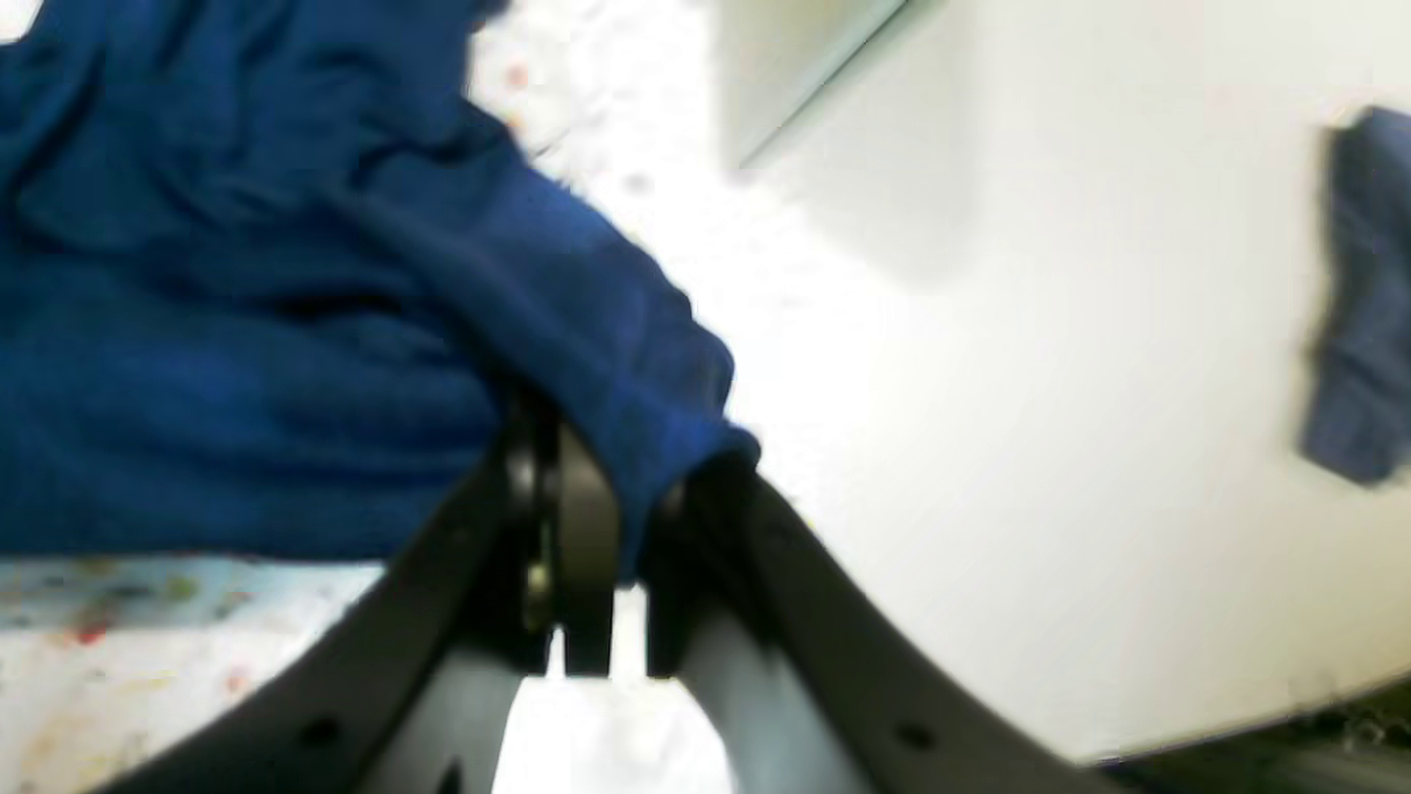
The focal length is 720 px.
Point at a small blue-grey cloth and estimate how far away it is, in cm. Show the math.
Position in the image: (1379, 293)
Edge pixels: (1378, 107), (1378, 484)
Size in the image = 484 − 107 = 377 px
Physical size ≈ 28.9 cm
Distance from the camera = focal length × physical size / size in the image = 720 × 28.9 / 377 = 55.2 cm
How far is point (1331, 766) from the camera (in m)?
0.505
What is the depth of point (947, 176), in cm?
45.7
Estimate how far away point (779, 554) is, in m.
0.081
